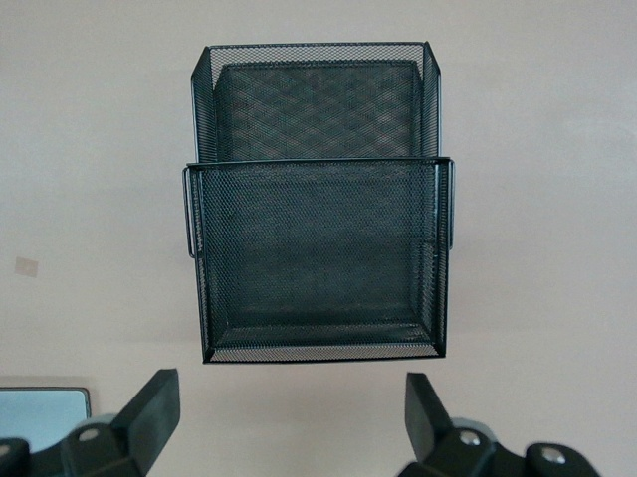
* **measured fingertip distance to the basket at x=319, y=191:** 369 millimetres
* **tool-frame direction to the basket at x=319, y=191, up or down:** up
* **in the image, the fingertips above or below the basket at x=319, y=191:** below
